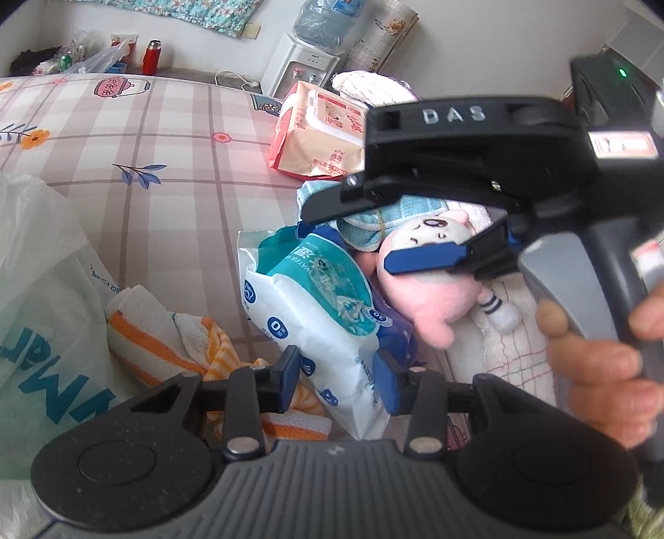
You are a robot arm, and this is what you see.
Tell me the distance between the camera and the spot at <190, 65>. A rough figure will do.
48 inches
What's the 3D distance the pink plush at <431, 285> to the spot at <325, 316>? A rough figure will do.
4 inches
Need the closer of the spot at <325, 316> and the pink plush at <431, 285> to the camera.
the spot at <325, 316>
